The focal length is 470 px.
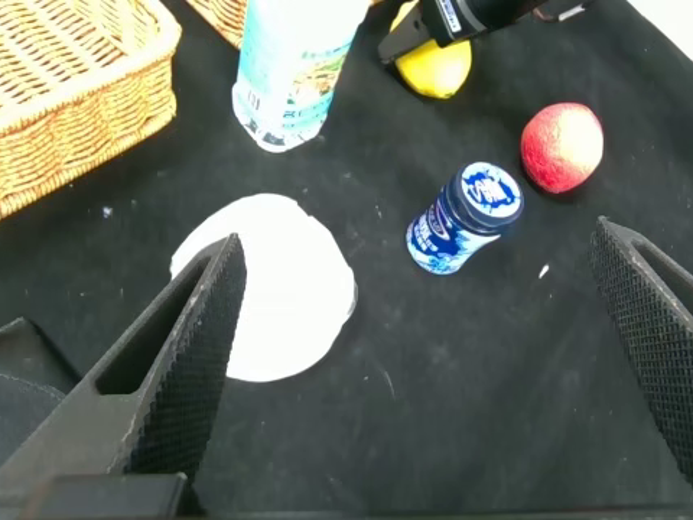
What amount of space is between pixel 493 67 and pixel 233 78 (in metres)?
0.26

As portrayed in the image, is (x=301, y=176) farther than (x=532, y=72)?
No

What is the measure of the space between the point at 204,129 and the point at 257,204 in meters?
0.09

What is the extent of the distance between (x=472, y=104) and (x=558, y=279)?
7.04 inches

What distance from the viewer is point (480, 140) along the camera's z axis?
0.41 metres

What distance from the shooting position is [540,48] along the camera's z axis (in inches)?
19.65

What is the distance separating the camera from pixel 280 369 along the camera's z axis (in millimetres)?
271

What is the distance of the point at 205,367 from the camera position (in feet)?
0.31

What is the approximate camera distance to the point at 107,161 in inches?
11.67

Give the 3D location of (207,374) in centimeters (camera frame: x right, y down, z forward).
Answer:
(-2.8, 2.3, 9.6)

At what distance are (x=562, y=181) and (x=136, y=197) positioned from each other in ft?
1.05

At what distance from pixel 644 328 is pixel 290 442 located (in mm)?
206

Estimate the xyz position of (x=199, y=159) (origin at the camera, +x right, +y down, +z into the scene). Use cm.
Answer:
(-9.6, -6.7, 31.6)

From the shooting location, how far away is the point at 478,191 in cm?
27.6

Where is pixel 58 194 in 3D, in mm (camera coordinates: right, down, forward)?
(-165, -38, 279)

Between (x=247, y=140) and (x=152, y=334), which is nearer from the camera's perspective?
(x=152, y=334)

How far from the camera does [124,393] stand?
7.9 centimetres

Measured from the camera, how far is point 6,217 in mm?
266

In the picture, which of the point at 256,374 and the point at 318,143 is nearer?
the point at 256,374

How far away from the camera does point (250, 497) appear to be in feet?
0.80

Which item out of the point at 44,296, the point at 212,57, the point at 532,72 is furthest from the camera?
the point at 532,72

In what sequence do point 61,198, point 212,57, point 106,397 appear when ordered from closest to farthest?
point 106,397 → point 61,198 → point 212,57
